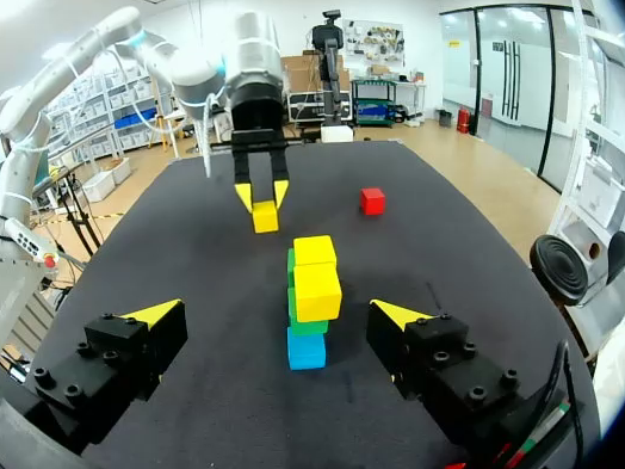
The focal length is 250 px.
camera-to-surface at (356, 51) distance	3.5 m
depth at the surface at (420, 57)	3.5 m
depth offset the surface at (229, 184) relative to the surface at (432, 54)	-3.0 m
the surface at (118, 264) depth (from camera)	0.3 m
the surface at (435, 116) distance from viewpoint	4.2 m
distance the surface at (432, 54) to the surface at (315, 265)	5.3 m
